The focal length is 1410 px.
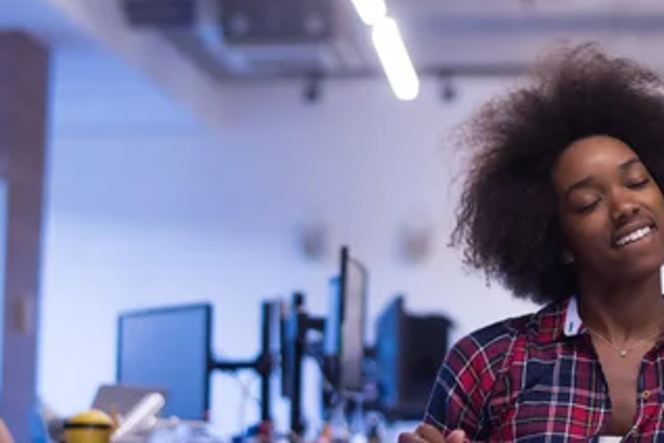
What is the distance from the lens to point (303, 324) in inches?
187

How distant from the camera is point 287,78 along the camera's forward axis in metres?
10.1

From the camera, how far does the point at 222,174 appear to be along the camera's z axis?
396 inches

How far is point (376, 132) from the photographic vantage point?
9925 millimetres

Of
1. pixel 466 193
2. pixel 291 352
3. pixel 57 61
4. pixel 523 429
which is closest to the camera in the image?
pixel 523 429

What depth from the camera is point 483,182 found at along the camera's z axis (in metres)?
2.73

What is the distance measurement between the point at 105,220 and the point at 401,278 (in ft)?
7.05

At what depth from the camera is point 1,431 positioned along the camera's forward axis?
14.6ft

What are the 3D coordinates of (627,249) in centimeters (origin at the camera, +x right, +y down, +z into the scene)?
(48, 5, 224)

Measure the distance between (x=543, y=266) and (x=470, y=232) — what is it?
188 mm

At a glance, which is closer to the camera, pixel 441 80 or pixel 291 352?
pixel 291 352

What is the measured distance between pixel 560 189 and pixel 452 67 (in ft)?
24.3

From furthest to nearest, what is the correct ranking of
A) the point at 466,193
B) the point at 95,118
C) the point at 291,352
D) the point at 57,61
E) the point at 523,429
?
the point at 95,118, the point at 57,61, the point at 291,352, the point at 466,193, the point at 523,429

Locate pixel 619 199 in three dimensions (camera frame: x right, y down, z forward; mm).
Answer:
(473, -36, 2295)

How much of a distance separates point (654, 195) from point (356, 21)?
6480mm

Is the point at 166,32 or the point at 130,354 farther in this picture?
the point at 166,32

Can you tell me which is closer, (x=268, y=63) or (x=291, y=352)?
(x=291, y=352)

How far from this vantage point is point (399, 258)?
9700 millimetres

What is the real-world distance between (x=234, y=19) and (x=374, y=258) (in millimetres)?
2469

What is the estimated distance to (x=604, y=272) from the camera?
7.51 ft

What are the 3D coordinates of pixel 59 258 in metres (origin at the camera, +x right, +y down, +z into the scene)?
(-1.89, 0.25, 10.03)

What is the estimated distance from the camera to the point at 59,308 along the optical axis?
998cm

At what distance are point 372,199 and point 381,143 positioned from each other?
41cm
